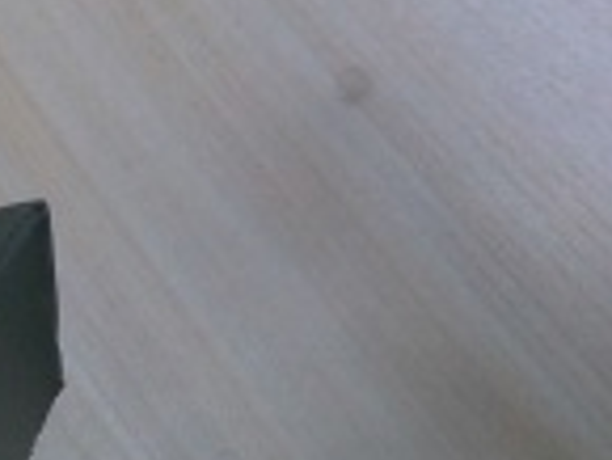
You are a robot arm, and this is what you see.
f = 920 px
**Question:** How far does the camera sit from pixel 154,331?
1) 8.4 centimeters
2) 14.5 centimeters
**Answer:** 2

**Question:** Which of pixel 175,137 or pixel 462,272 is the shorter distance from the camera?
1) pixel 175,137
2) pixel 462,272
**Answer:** 2

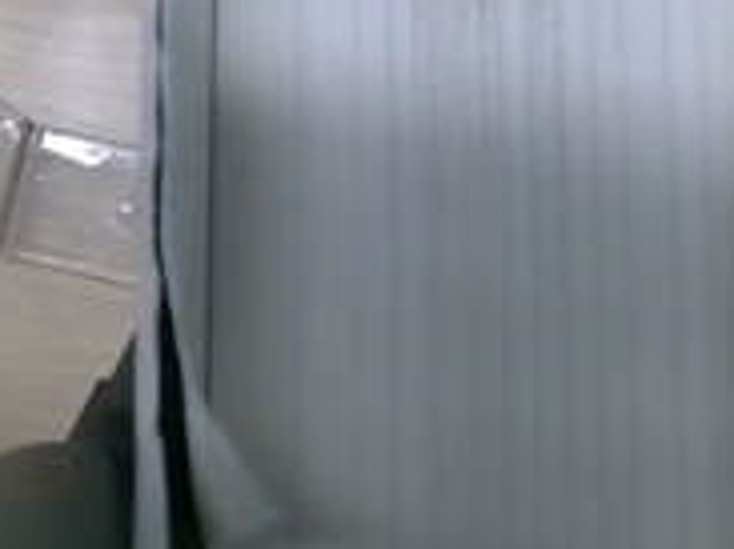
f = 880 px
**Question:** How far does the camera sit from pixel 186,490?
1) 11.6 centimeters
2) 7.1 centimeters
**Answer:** 2

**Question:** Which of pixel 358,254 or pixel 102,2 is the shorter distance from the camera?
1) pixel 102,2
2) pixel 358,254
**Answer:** 2

